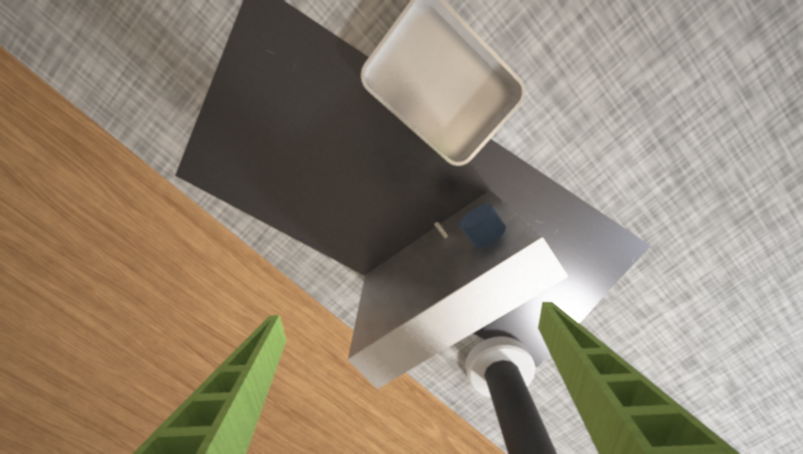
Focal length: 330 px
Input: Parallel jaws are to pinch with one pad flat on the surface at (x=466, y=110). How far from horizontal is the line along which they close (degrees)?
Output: 90
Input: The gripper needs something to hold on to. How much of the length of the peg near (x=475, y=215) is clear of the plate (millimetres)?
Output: 22
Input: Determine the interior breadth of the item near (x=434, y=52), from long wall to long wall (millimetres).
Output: 94
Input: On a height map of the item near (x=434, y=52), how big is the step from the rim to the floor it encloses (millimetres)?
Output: 30
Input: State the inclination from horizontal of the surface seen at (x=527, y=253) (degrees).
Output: 1
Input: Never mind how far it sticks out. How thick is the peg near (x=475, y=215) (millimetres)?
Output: 33
